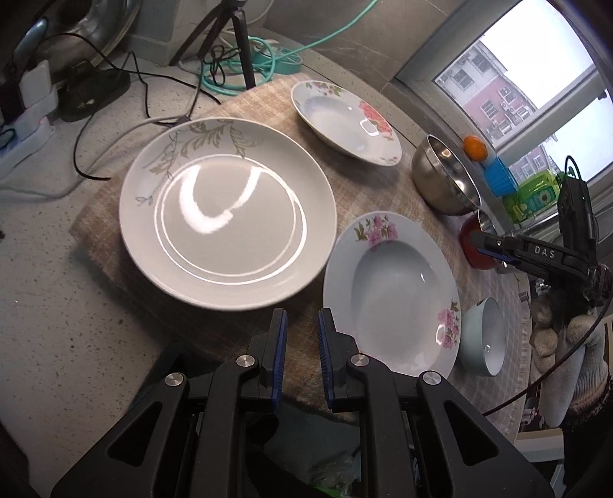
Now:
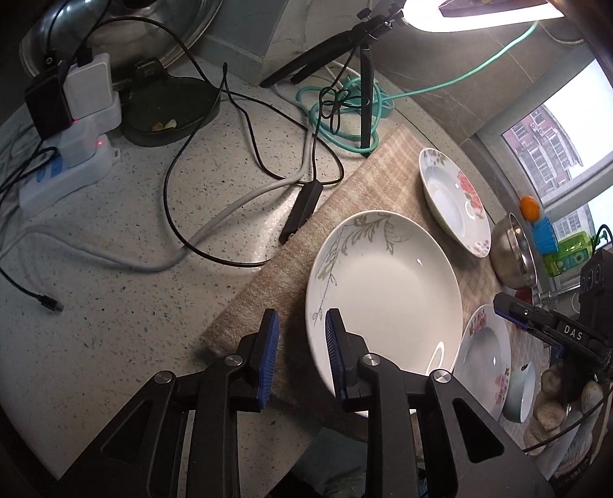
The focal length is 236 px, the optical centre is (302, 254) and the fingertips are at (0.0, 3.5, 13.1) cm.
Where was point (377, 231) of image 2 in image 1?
[224, 137]
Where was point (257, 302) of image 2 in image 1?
[106, 196]
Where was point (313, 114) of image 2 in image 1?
[202, 75]
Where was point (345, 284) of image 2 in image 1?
[184, 180]
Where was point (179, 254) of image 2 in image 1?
[75, 182]
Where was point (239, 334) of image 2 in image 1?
[90, 221]
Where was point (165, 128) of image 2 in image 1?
[85, 106]
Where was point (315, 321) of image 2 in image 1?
[140, 204]
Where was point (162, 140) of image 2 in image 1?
[84, 115]
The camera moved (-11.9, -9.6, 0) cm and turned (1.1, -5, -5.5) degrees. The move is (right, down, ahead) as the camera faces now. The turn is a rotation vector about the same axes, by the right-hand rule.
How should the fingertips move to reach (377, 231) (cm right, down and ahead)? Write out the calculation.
In image 1: (224, 137)
Lens distortion: too large to triangulate
Depth ≈ 21.2 cm
Right of the camera ≈ 7.1 cm
Down from the camera ≈ -2.1 cm
Offset = (right, down, depth) − fingertips = (7.1, -2.1, 21.2) − (0.0, 3.5, 13.1) = (7.1, -5.6, 8.1) cm
Between the fingers? no
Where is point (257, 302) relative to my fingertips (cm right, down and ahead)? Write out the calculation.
In image 1: (106, 196)
Lens distortion: too large to triangulate
Depth ≈ 16.1 cm
Right of the camera = (x − centre x) × depth ÷ focal length = (257 − 302) × 16.1 ÷ 236 = -3.1 cm
Down from the camera = (y − centre y) × depth ÷ focal length = (302 − 254) × 16.1 ÷ 236 = 3.3 cm
Offset = (right, down, depth) − fingertips = (-3.1, 3.3, 16.1) − (0.0, 3.5, 13.1) = (-3.1, -0.2, 3.0) cm
Between the fingers? no
